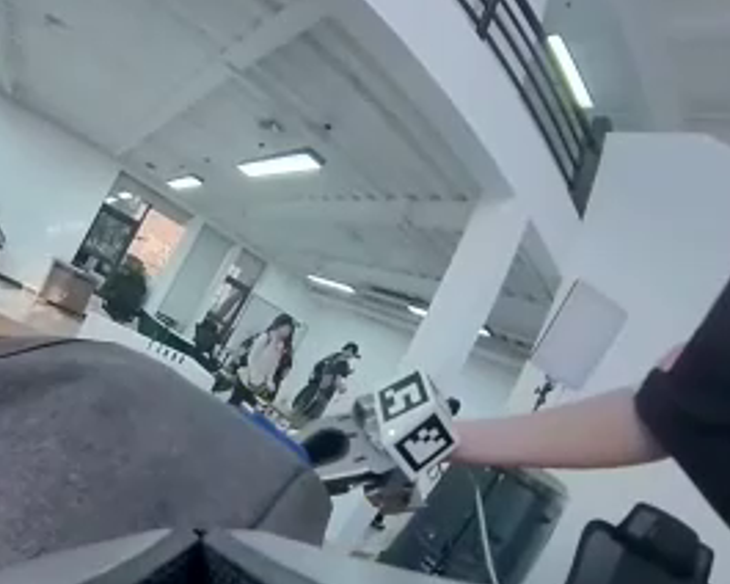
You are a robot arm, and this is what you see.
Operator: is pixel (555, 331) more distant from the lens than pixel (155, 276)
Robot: no
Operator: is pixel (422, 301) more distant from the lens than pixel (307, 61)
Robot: yes
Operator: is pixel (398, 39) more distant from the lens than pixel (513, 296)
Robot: no
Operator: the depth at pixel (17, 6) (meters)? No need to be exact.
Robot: 2.4m
